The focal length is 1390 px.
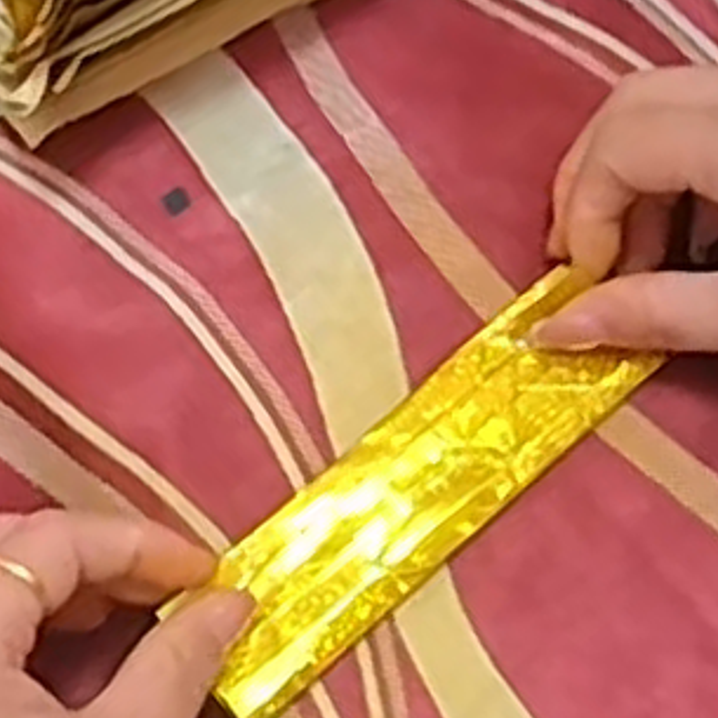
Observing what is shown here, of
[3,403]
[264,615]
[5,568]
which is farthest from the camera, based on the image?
[3,403]

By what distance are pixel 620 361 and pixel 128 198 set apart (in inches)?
5.16

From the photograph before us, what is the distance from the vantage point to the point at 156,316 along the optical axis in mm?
346

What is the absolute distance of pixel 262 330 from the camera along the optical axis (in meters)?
0.345

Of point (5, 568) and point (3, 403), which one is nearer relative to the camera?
point (5, 568)

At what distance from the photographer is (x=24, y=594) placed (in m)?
0.275

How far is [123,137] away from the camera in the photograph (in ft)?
1.193

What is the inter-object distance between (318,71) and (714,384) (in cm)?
13.3

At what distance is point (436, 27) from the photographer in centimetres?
38.1

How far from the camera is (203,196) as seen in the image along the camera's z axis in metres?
0.358

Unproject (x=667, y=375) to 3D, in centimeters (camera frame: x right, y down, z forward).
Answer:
(7.5, 0.4, 33.8)

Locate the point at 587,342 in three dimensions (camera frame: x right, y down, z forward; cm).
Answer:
(5.5, -0.4, 33.3)

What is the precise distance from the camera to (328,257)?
35.0 centimetres

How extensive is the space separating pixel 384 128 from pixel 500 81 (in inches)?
1.41

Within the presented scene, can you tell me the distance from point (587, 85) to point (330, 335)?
0.100 m

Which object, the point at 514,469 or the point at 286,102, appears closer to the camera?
the point at 514,469

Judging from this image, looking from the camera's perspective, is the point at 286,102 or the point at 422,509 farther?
the point at 286,102

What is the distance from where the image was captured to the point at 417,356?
13.57 inches

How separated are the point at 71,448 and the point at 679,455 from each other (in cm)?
14.6

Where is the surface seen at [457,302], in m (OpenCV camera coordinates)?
(0.025, -0.014, 0.350)

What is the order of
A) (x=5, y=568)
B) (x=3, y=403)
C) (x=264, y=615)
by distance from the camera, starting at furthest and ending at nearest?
(x=3, y=403) > (x=264, y=615) > (x=5, y=568)

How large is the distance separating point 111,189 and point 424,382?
0.315 ft

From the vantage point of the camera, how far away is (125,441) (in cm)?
33.6
